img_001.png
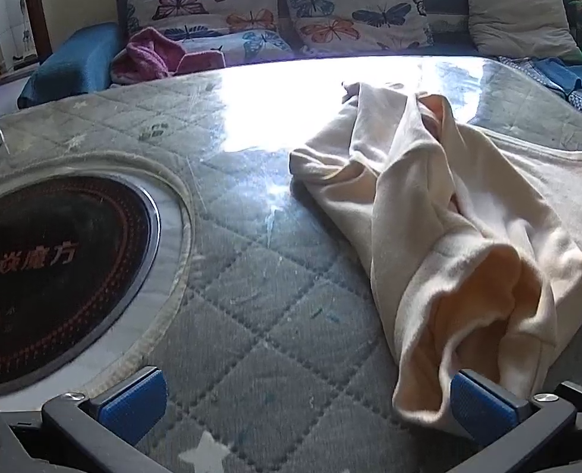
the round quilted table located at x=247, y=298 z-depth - 24.4 cm.
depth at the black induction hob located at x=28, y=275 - 27.2 cm.
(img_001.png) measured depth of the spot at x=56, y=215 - 32.3 cm.
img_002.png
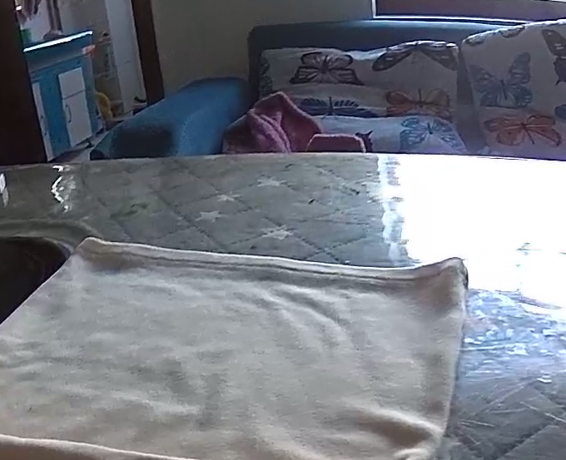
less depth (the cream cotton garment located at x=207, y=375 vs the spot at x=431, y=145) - The cream cotton garment located at x=207, y=375.
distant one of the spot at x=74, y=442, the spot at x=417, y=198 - The spot at x=417, y=198.
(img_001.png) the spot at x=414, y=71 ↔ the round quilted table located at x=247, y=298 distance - 41.7 cm.
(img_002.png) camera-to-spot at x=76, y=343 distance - 33.2 cm.
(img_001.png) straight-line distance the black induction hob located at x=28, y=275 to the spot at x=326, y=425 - 22.7 cm.
